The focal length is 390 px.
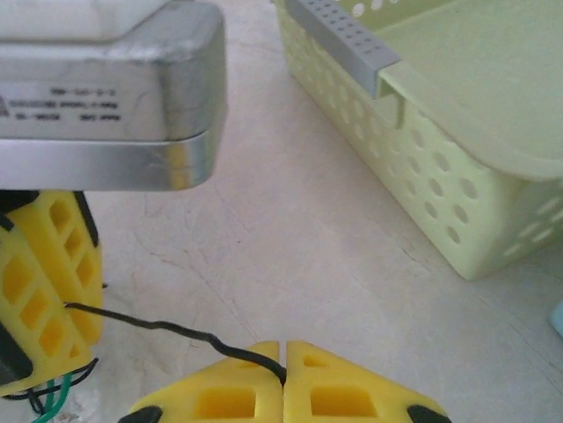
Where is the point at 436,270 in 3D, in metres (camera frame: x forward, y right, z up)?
(0.177, 0.070, -0.027)

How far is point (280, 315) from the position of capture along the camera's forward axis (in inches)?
6.88

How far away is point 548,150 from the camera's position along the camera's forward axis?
206mm

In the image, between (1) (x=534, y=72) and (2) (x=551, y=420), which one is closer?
(2) (x=551, y=420)

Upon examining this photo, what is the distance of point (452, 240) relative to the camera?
0.526 ft

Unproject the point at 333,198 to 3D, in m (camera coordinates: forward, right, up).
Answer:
(0.209, 0.028, 0.007)

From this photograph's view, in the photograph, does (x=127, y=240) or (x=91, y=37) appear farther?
(x=127, y=240)

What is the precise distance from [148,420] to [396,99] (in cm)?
13.0

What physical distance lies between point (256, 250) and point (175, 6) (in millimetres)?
140

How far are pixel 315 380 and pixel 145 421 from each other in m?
0.030

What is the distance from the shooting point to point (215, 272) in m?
0.192

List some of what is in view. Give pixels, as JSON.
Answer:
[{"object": "green basket", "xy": [481, 126]}]

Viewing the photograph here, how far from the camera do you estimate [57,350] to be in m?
0.111

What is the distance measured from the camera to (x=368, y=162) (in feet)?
0.693

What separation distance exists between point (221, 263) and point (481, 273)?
0.118 m

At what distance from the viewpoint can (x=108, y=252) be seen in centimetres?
20.8

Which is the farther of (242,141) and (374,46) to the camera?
(242,141)

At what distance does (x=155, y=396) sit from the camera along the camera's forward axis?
67 millimetres
